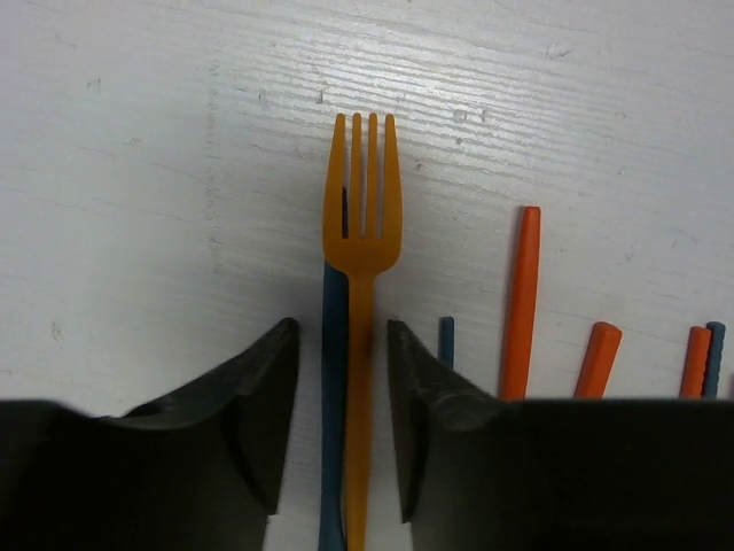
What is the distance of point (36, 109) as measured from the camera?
5.36 inches

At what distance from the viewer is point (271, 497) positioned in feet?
0.35

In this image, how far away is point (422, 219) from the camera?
0.14 m

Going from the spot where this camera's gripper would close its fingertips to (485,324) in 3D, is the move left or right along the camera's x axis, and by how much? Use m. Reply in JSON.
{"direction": "right", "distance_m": 0.048}

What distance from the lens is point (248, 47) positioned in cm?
13.0

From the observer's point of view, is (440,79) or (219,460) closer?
(219,460)

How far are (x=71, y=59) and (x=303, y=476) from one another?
157 mm

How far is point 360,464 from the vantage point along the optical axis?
0.520 feet

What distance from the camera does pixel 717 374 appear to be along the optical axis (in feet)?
0.49

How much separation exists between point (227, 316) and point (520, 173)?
0.10m

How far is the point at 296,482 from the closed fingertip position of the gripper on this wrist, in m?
0.07

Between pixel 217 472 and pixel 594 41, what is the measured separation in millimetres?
144

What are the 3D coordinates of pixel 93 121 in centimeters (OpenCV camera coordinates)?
(-8.1, -4.9, 13.6)

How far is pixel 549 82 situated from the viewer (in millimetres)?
130

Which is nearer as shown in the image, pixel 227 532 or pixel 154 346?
pixel 227 532

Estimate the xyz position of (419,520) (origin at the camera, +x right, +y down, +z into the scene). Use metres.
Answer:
(0.010, 0.040, 0.073)

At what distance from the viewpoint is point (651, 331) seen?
0.487ft

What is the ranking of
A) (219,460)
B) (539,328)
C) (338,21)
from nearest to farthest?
(219,460) → (338,21) → (539,328)

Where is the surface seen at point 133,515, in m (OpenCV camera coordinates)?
(-0.026, 0.027, 0.051)

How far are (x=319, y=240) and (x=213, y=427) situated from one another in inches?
3.34

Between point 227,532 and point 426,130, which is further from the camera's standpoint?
point 426,130

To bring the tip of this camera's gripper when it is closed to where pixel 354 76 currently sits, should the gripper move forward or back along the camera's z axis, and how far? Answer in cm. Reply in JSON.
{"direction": "back", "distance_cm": 1.8}

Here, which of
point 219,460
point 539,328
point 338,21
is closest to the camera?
point 219,460

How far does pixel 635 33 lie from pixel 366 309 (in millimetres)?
111

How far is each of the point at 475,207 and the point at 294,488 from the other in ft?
0.40

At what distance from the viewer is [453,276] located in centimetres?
14.5

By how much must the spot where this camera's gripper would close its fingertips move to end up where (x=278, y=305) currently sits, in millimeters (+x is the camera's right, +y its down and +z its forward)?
(-21, -8, 1)
